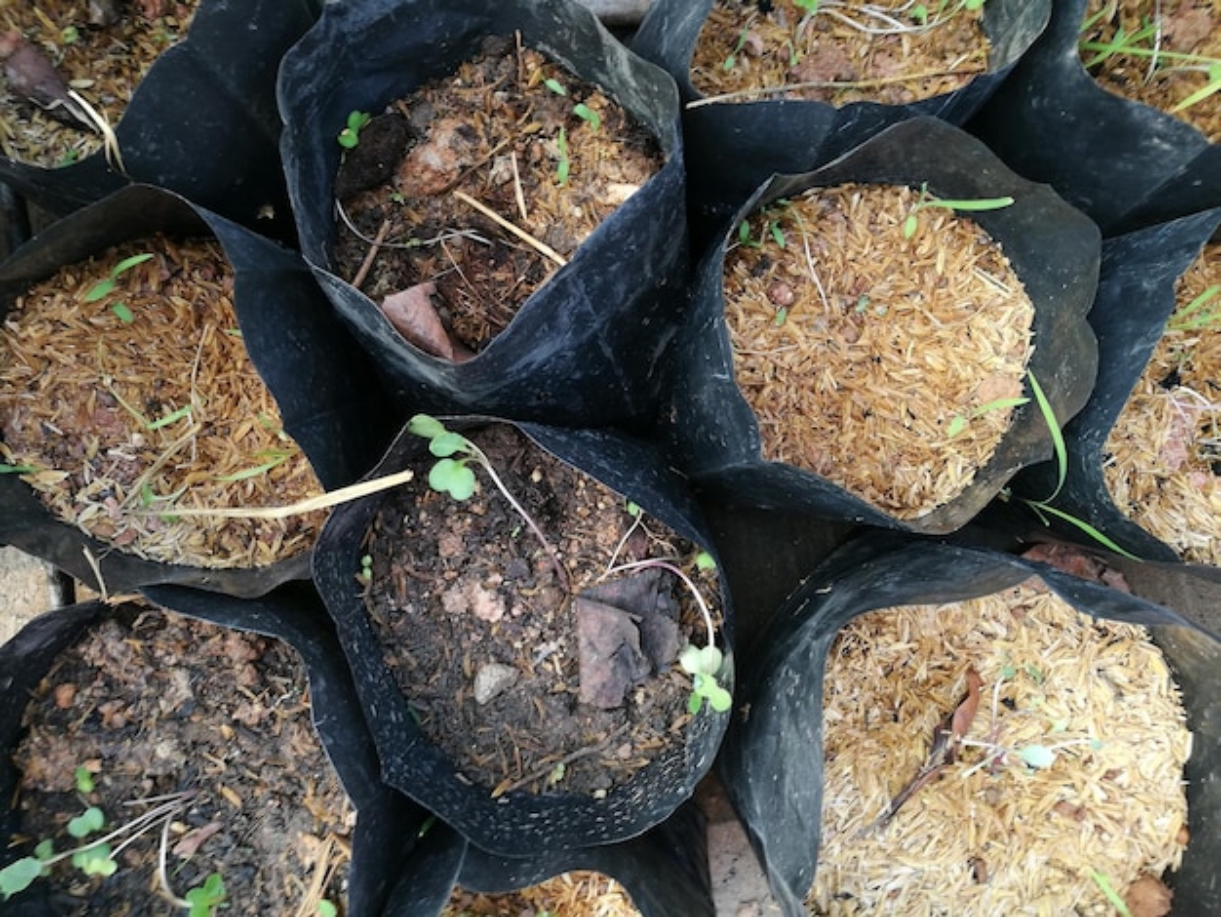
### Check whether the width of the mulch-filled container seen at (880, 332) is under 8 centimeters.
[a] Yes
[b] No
b

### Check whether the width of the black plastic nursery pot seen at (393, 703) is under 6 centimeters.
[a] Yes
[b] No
b

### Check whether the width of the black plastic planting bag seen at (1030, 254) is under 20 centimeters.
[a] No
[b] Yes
b

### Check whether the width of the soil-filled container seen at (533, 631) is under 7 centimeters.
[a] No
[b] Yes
a

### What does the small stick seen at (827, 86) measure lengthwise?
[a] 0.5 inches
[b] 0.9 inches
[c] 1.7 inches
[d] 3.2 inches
d

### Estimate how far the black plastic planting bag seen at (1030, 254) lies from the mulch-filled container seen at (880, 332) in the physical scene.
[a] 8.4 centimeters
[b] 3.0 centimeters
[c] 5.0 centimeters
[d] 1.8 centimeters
c

